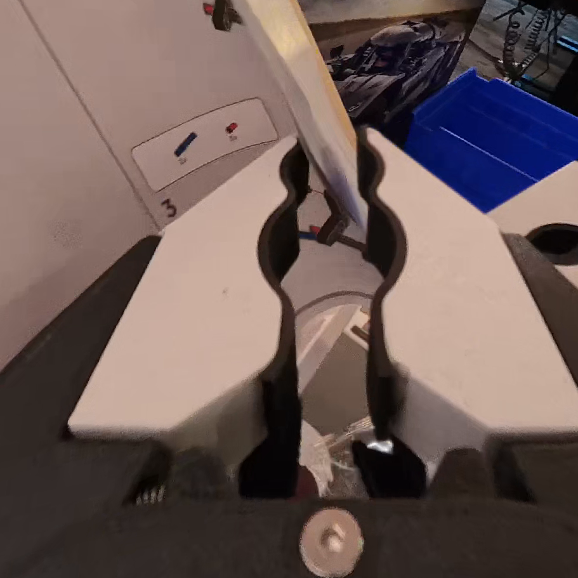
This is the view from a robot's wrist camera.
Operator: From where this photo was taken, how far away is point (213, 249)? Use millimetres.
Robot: about 93 mm
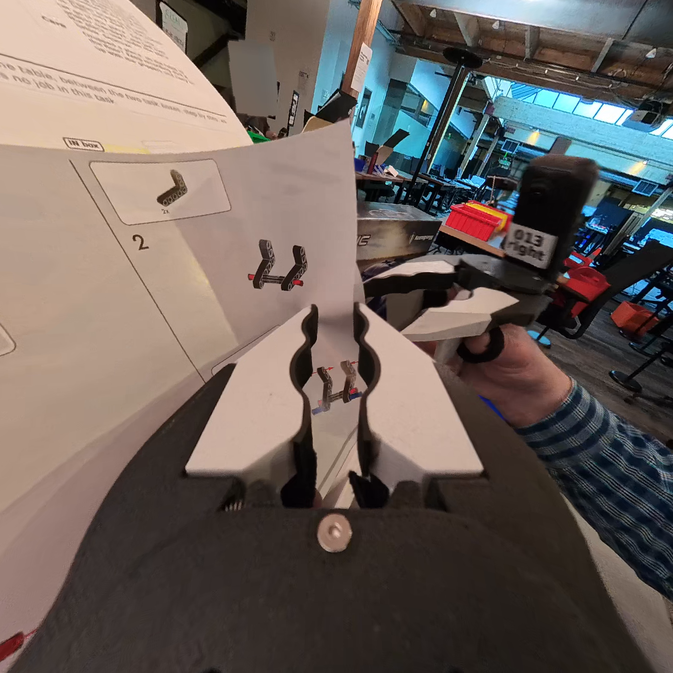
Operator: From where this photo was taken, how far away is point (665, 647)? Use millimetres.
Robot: about 308 mm
